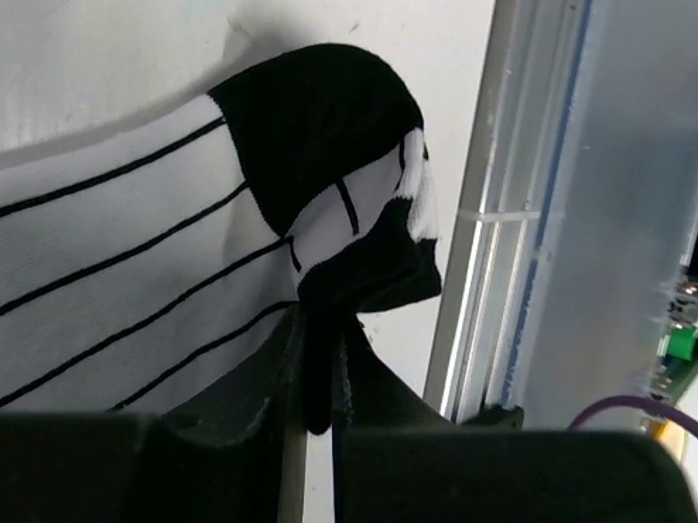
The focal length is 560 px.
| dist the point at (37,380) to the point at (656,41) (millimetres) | 413 |
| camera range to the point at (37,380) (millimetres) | 112 |
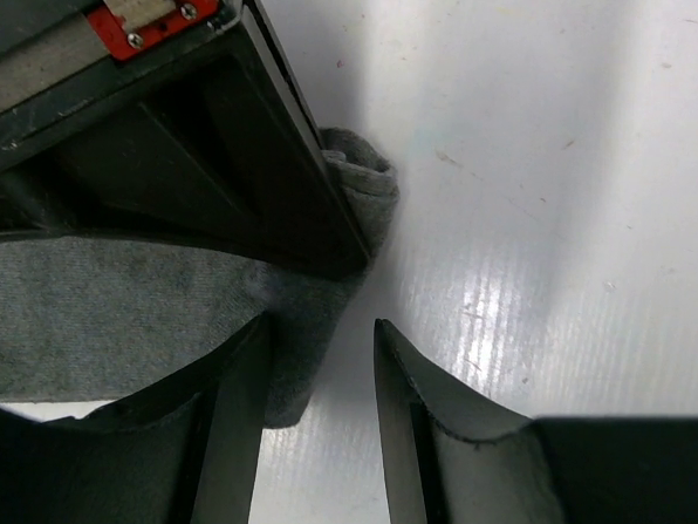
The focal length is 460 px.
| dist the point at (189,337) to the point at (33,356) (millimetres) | 59 |
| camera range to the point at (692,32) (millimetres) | 151 |
